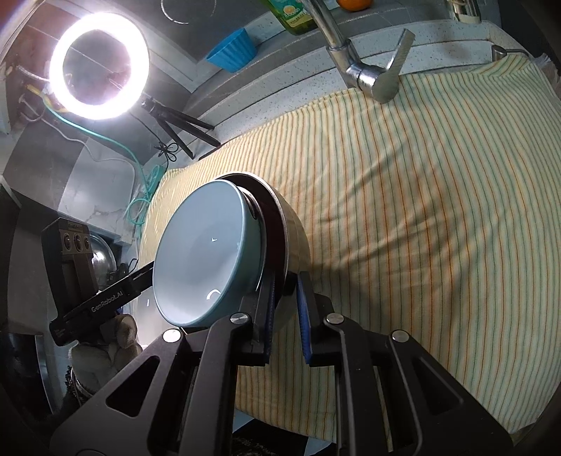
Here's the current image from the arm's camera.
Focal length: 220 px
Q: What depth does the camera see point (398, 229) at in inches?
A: 6.6
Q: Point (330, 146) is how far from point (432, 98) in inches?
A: 5.7
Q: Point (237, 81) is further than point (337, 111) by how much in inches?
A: 5.9
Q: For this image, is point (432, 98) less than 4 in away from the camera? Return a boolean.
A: false
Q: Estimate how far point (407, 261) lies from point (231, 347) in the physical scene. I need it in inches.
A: 6.0
